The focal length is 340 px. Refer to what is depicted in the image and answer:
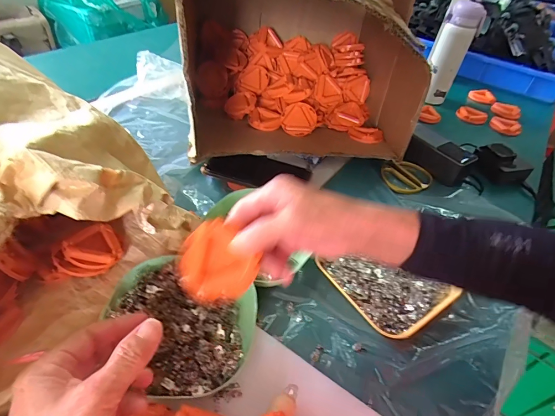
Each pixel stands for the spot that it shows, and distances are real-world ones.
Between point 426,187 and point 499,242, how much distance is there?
30.2 cm

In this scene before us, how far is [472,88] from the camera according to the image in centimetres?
97.4

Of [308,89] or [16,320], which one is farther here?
[308,89]

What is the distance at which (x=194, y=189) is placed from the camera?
20.88 inches

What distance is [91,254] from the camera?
385 mm

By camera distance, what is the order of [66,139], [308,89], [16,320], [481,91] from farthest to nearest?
[481,91], [308,89], [16,320], [66,139]

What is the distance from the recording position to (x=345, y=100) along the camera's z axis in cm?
72.0

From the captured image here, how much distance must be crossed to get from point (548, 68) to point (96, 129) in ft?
4.080

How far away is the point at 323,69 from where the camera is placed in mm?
724

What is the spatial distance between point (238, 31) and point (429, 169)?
51.3cm

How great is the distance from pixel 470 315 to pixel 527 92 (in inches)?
34.92

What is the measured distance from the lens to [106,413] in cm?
18.1

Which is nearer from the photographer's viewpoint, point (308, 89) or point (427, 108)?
point (308, 89)

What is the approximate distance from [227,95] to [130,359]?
62.7 centimetres

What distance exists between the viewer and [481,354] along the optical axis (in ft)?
1.207

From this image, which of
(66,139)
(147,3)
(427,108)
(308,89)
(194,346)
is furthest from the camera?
(147,3)

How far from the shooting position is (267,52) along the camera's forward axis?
734 millimetres

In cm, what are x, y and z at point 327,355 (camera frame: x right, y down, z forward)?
(5.1, 15.2, 34.8)

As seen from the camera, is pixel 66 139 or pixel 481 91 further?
pixel 481 91

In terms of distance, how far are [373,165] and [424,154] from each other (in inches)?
4.25

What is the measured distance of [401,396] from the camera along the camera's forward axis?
330mm

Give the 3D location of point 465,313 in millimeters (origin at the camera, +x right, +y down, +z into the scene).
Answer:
(227, 127, 408)

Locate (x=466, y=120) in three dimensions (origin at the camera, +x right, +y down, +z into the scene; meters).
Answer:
(0.461, -0.213, 0.825)
